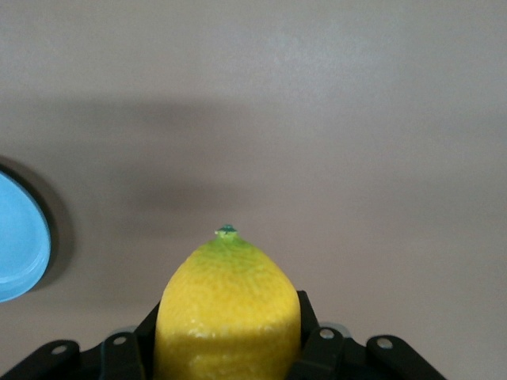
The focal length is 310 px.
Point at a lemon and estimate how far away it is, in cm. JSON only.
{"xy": [230, 316], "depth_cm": 10.2}
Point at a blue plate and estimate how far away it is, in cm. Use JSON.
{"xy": [25, 237], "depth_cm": 38.2}
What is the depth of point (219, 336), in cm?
9.9
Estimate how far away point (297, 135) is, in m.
0.37
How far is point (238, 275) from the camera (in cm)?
11.3
